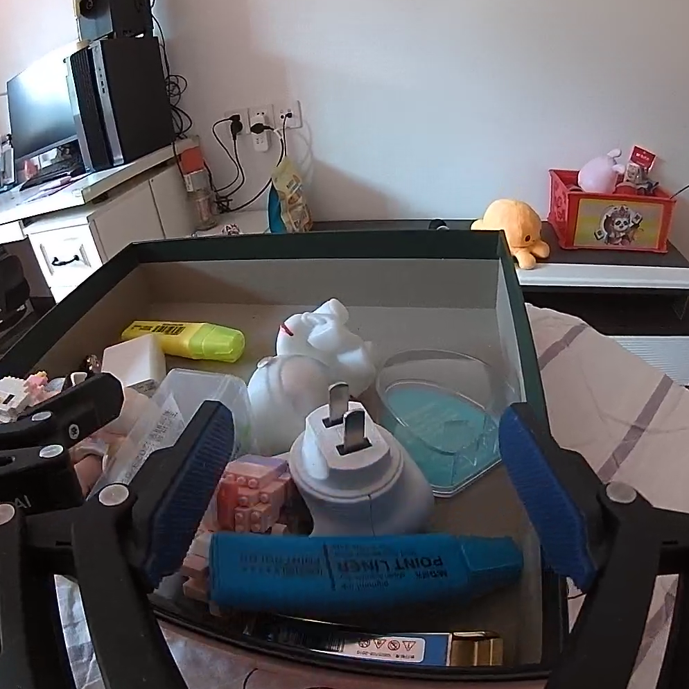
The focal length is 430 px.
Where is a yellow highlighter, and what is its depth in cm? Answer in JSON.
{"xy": [181, 338], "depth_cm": 24.8}
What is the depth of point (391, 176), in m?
1.231
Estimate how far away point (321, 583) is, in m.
0.096
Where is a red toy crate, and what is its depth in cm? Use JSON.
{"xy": [585, 220], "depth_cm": 97.5}
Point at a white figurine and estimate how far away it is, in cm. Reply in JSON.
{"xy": [319, 332], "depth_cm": 19.0}
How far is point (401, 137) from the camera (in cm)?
116.6
